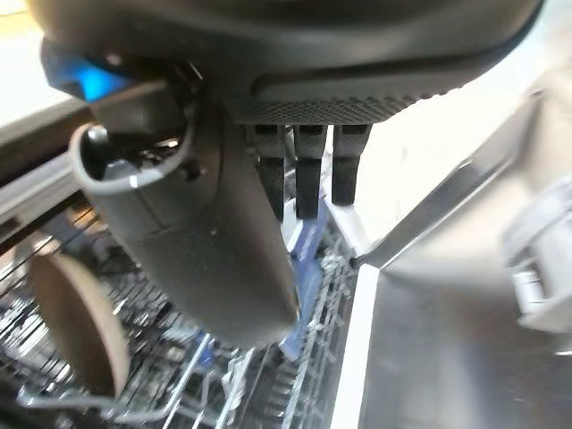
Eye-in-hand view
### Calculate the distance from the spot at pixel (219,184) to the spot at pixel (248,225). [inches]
about 0.6 in

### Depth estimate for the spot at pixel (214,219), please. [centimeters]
about 5.7 cm

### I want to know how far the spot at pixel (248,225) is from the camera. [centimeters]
about 6.5 cm

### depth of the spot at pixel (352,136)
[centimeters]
about 12.8 cm

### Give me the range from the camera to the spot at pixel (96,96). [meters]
about 0.047 m

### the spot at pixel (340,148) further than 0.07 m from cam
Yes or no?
yes

